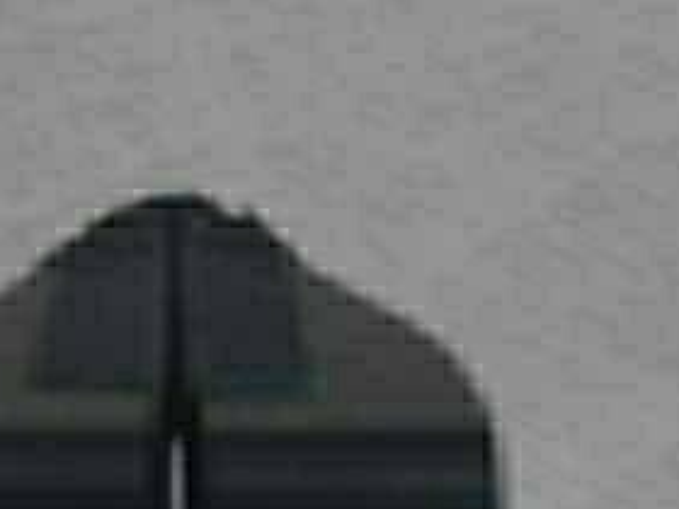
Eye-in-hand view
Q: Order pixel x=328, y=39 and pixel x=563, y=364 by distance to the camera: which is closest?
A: pixel x=563, y=364
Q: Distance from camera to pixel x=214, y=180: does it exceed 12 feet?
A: no
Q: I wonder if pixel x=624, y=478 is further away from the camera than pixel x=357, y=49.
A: no
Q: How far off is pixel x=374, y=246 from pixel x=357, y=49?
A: 1.7 feet
